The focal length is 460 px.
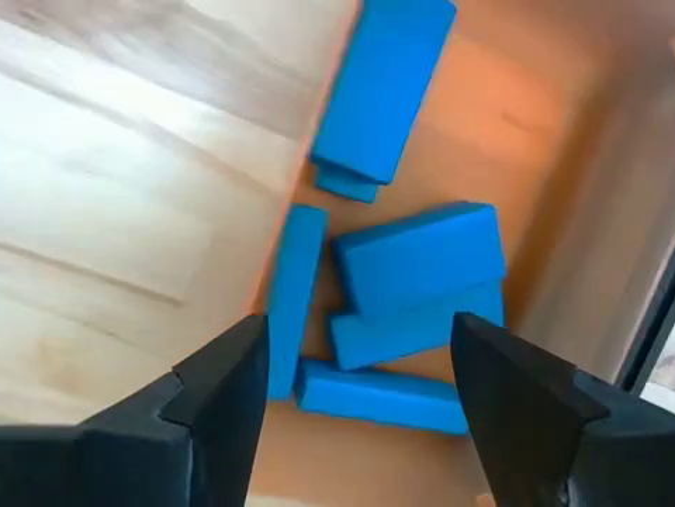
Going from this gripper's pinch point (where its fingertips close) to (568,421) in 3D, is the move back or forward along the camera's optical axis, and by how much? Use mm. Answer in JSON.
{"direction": "back", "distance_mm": 45}

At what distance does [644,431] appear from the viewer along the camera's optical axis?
56 mm

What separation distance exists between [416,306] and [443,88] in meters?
0.093

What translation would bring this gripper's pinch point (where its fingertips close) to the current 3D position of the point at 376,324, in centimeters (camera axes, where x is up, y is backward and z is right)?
(-1.0, -7.9, 1.1)

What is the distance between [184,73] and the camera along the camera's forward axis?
6.80 inches

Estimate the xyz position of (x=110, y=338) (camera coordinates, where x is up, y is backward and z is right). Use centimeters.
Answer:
(-3.5, -18.2, -9.3)

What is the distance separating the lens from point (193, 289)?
0.186 meters

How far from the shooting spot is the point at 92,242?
174mm

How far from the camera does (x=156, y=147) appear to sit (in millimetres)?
174

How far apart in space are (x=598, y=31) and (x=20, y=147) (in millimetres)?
232

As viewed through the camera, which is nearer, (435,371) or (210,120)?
(210,120)

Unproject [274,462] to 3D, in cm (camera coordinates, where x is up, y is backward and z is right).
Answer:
(-9.6, -20.7, -2.9)

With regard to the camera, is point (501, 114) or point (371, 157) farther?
point (501, 114)

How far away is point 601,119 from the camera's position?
0.205 m

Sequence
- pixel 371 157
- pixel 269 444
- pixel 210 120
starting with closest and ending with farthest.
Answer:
pixel 371 157, pixel 210 120, pixel 269 444

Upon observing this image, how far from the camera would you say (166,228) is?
0.591 ft

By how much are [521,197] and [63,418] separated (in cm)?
22.1

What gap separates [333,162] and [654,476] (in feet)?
0.376

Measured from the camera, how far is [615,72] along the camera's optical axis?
20.2 centimetres

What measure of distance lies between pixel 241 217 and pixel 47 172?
0.245ft

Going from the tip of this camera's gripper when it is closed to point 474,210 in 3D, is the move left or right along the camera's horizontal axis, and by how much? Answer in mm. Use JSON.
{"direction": "right", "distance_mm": 48}

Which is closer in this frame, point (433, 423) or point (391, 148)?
point (391, 148)

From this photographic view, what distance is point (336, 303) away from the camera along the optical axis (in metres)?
0.200

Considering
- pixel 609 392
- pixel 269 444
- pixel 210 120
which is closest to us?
pixel 609 392

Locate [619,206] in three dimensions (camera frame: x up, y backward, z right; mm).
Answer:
(18, -181, 108)

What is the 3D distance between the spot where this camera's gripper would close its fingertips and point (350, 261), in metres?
0.068

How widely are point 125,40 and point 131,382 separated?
0.135m
